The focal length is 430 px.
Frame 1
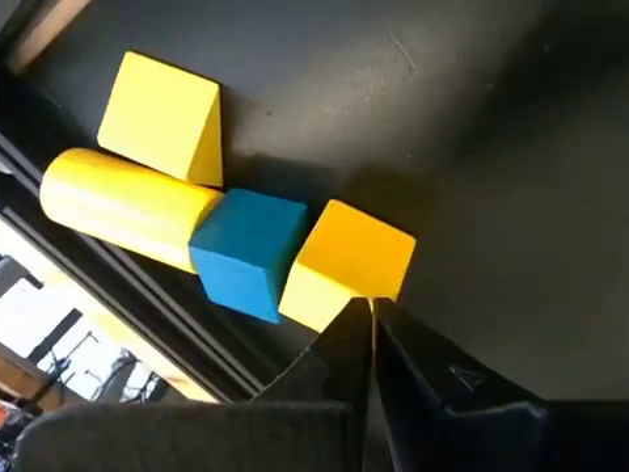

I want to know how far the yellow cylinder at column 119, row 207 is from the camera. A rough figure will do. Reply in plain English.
Depth: 14 centimeters.

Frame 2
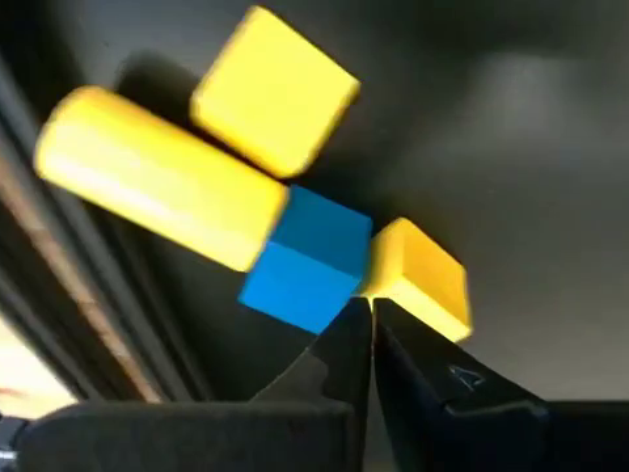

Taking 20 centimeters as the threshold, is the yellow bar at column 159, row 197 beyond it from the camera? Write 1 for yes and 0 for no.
0

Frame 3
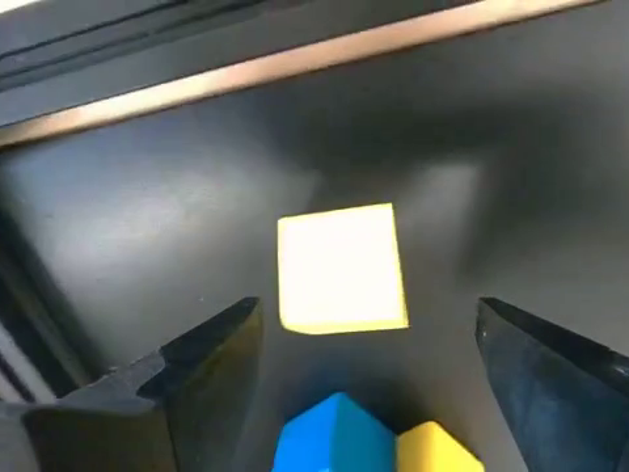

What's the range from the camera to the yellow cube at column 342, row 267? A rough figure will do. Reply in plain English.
Around 10 centimeters.

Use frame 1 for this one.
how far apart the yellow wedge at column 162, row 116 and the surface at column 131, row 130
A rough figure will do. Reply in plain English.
About 1 centimeter, straight-line.

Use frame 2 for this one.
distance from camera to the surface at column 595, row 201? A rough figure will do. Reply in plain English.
I'd say 12 centimeters.

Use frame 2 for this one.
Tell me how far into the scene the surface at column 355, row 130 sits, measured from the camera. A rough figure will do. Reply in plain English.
Roughly 12 centimeters.

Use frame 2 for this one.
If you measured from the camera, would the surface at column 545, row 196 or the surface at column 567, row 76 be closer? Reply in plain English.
The surface at column 567, row 76.

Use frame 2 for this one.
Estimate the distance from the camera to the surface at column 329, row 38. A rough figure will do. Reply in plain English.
It's 10 centimeters away.

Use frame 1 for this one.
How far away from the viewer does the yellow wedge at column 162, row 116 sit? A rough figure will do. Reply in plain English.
12 centimeters.

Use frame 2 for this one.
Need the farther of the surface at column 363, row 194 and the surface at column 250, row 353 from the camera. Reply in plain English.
The surface at column 250, row 353 is further away.

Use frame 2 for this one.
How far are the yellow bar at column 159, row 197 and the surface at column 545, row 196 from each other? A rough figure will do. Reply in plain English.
Estimated: 11 centimeters.

